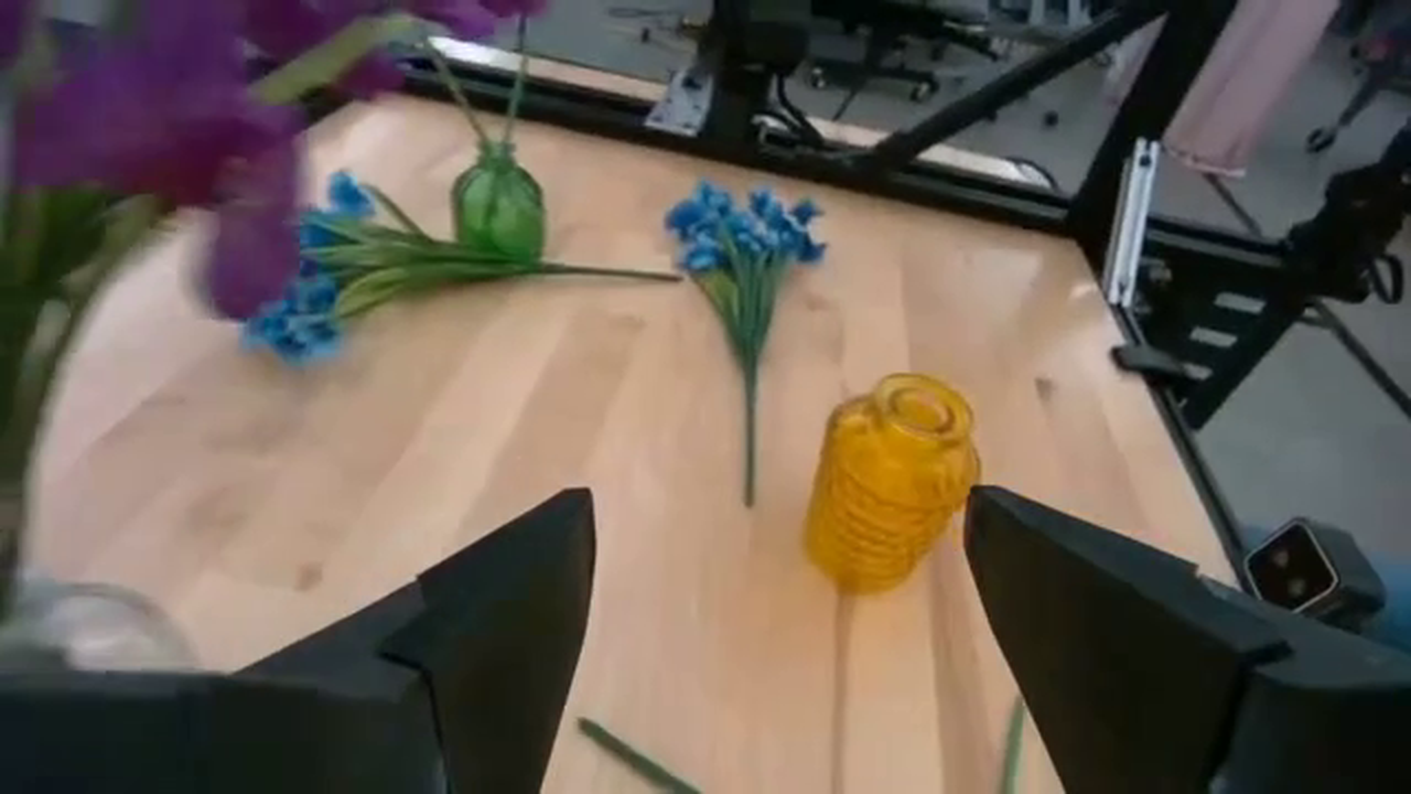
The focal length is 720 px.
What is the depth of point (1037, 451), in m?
0.464
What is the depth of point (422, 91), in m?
0.721
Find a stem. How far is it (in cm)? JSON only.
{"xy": [437, 58], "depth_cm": 76.2}
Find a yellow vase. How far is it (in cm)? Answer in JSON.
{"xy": [898, 462], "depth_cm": 30.9}
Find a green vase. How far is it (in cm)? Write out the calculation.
Pixel: (497, 197)
Opposite edges: (499, 144), (499, 254)
Apparent span = 254 - 144 = 110 px
Physical span: about 7.6 cm
Distance from the camera = focal length * physical span / apparent span = 720 * 7.6 / 110 = 49.7 cm
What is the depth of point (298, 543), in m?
0.330
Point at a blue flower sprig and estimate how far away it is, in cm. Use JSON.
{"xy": [741, 241], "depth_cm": 54.8}
